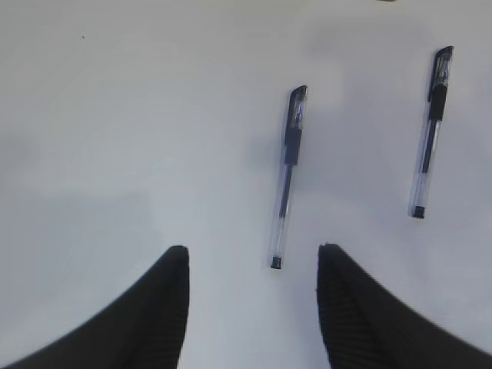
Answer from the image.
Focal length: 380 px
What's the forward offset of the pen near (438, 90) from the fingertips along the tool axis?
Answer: ~22.1 cm.
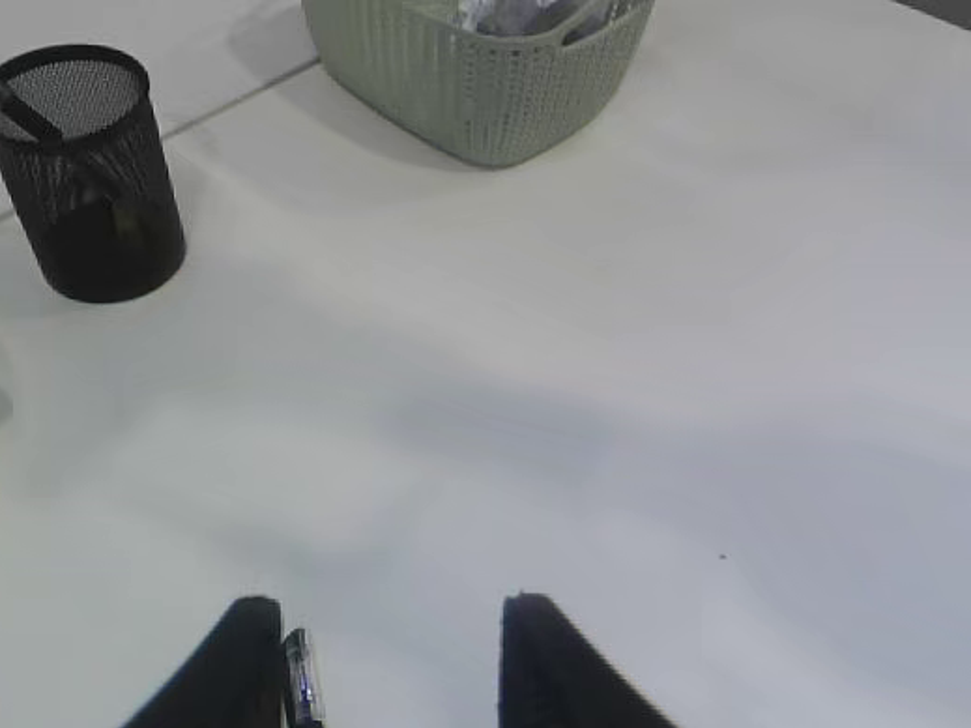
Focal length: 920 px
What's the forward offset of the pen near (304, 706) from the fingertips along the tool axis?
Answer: ~18.8 cm.
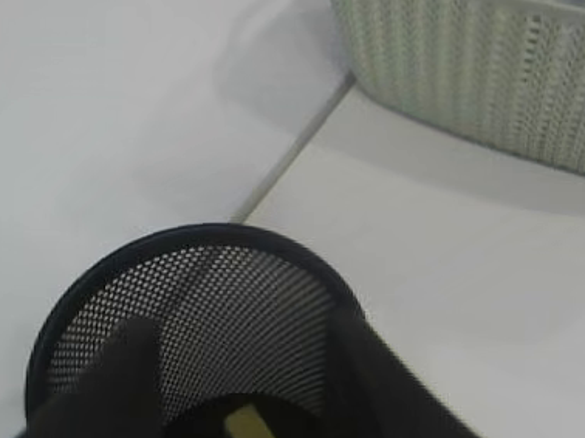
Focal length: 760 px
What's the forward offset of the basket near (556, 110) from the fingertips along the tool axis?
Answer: ~19.9 cm.
